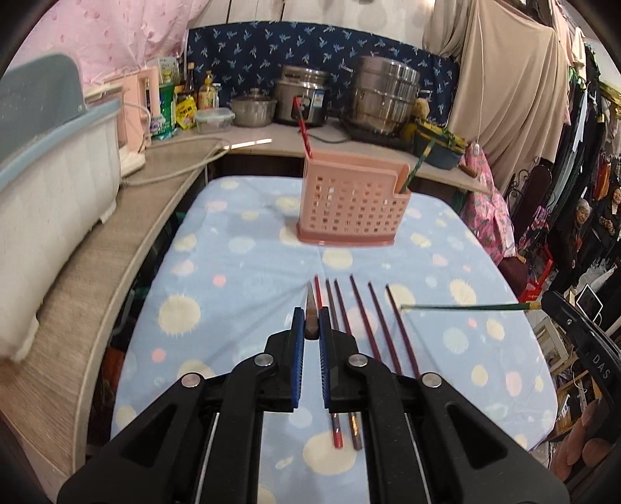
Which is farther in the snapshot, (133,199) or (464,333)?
(133,199)

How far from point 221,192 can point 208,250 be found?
7.57 inches

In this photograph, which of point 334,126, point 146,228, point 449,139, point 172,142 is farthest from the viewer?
point 334,126

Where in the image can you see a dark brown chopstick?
[311,310]

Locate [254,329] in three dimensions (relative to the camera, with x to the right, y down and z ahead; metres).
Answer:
(-0.070, 0.097, 0.278)

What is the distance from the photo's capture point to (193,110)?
30.87 inches

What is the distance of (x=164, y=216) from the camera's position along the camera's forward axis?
0.325 metres

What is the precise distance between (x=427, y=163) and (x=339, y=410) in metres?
1.003

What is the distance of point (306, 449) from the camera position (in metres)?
0.179

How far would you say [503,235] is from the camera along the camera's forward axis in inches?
35.53

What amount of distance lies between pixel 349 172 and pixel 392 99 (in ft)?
2.167

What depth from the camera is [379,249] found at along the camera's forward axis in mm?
422

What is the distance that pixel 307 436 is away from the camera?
0.623 ft

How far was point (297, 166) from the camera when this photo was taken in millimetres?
727

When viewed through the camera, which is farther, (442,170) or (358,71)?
(442,170)

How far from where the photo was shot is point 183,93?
72.9 cm

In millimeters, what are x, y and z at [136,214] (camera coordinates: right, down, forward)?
(-286, -61, 310)

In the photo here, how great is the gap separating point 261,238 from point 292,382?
35.2 centimetres

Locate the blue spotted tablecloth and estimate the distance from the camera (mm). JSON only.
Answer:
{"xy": [233, 271], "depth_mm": 340}
